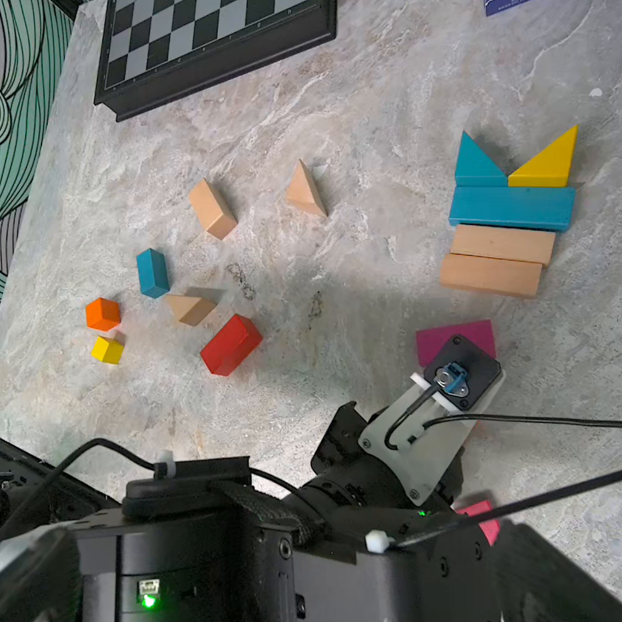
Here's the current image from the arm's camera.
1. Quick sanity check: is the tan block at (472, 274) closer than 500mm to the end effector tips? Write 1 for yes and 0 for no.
1
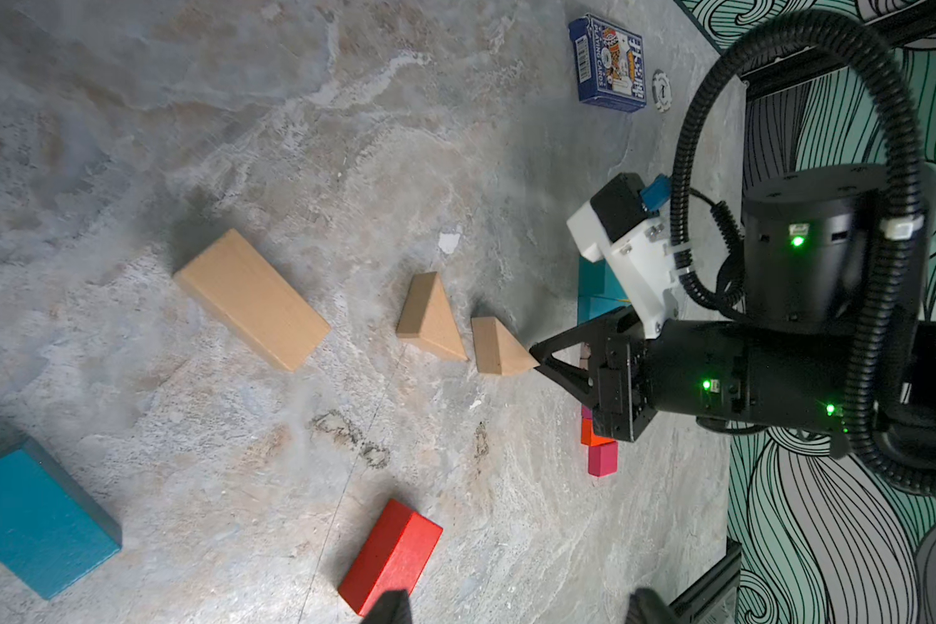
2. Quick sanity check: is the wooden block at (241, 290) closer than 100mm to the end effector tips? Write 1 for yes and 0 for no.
0
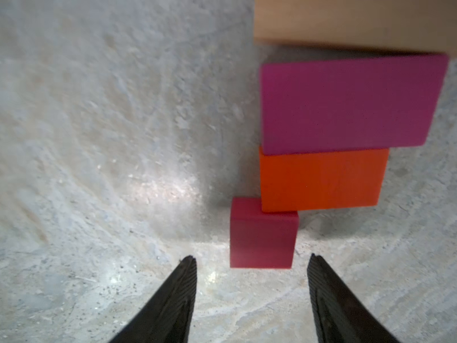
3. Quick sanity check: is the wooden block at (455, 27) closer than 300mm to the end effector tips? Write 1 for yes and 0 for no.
1
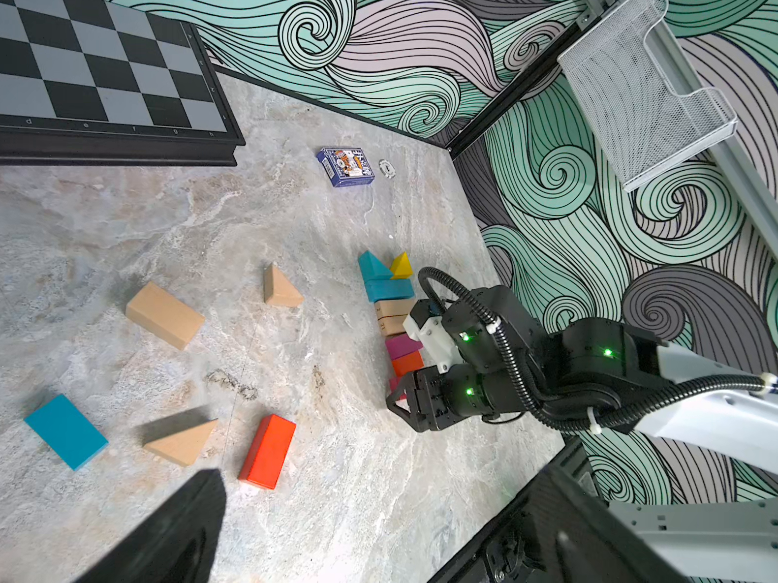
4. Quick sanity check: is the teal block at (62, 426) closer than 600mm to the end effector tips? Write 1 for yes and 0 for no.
1
